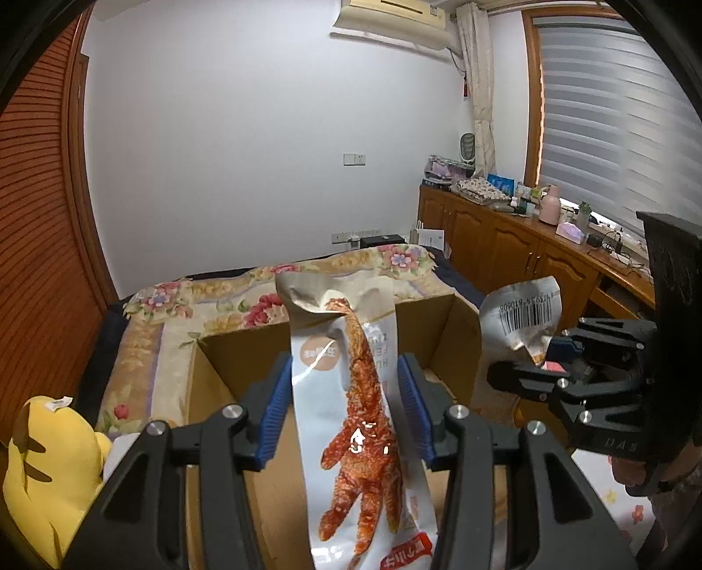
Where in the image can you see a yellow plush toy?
(48, 465)

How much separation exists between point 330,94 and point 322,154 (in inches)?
17.68

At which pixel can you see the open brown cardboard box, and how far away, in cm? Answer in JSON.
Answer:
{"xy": [456, 325], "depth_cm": 31.9}

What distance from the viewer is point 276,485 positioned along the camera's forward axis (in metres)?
0.219

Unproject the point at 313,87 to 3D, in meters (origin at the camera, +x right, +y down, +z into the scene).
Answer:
(-0.227, -1.348, 1.407)

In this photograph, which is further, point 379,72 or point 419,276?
point 379,72

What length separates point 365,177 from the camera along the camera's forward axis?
188.5cm

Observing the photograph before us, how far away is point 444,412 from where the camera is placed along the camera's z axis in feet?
0.244

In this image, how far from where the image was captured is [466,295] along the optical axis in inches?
41.47

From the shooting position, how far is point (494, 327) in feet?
0.410

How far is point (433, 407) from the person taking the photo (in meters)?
0.078

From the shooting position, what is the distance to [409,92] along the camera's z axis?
161.6 centimetres

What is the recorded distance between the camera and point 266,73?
1247 millimetres

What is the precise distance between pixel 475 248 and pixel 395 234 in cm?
76.6

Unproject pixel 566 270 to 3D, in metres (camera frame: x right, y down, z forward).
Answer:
(1.090, -0.100, 1.015)

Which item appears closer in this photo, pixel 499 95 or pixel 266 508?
pixel 266 508

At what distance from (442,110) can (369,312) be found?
7.706ft

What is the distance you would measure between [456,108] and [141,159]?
244.3cm

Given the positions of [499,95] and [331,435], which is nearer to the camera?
[331,435]
